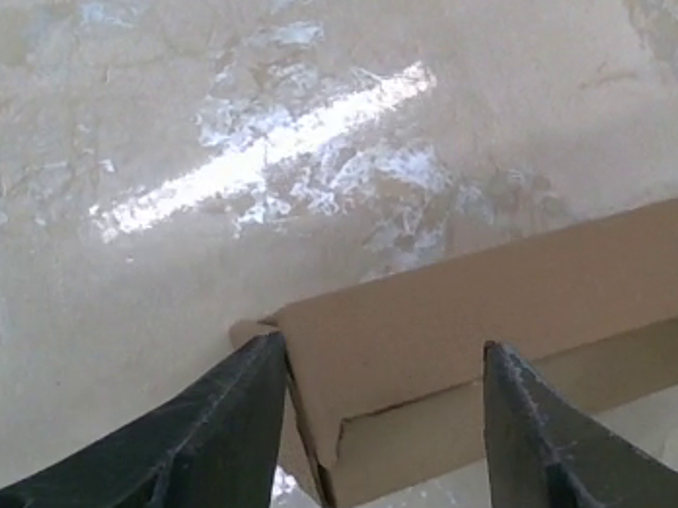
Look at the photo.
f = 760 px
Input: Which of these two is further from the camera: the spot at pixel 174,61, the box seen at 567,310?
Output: spot at pixel 174,61
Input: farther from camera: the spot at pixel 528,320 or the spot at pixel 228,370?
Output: spot at pixel 528,320
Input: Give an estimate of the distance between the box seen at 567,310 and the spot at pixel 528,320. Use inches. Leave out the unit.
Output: 0.5
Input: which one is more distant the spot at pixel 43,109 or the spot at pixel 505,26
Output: spot at pixel 505,26
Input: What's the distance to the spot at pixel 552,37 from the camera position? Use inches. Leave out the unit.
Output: 13.4
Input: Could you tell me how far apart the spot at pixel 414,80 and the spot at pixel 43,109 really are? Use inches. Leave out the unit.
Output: 5.7
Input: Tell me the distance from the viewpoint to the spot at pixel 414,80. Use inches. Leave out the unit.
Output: 12.7
